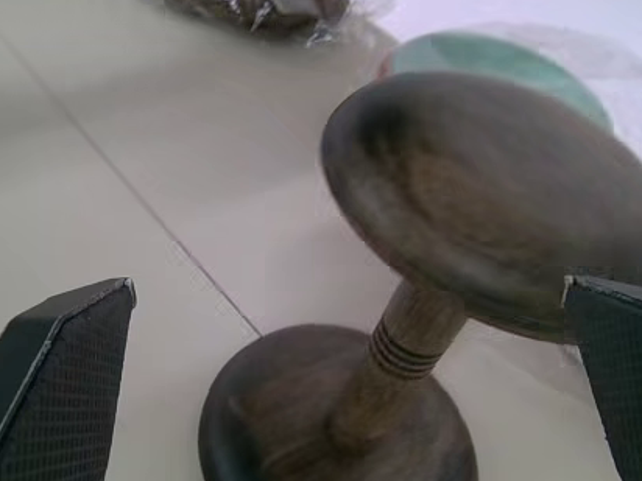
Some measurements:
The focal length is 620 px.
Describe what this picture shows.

A dark brown wooden object with a round base, a short grooved stem and a wide rounded top stands tilted on a pale tiled surface between two dark gripper fingers, with a pale green round item and some clear plastic behind it.

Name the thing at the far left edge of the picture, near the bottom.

A dark gripper finger

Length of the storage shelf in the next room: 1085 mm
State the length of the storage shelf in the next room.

The storage shelf in the next room is 1085 mm long.

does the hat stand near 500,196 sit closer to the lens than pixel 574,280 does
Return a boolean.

False

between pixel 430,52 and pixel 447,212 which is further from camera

Probably pixel 430,52.

